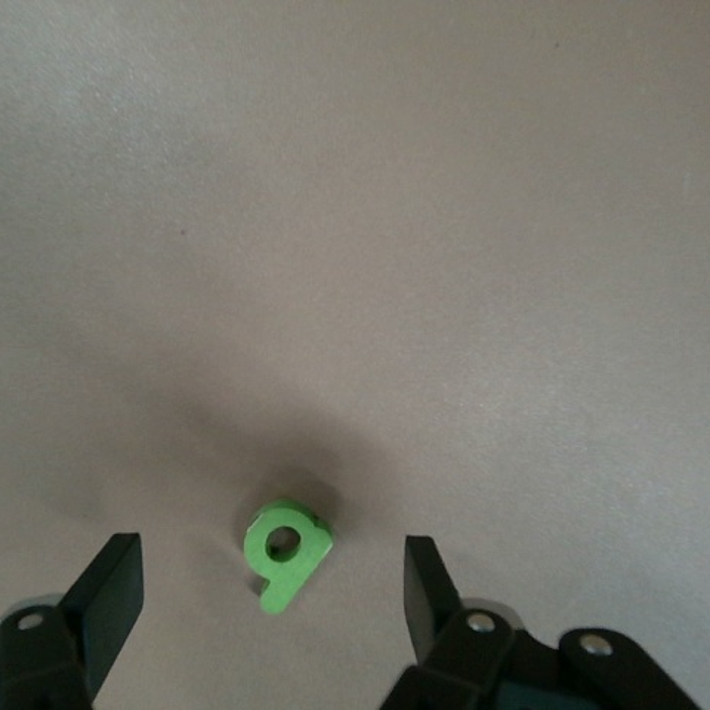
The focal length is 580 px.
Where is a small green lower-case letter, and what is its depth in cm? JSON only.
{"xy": [284, 568], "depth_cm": 17.5}
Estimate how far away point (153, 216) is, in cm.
17.1
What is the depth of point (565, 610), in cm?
18.5
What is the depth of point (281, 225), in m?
0.172
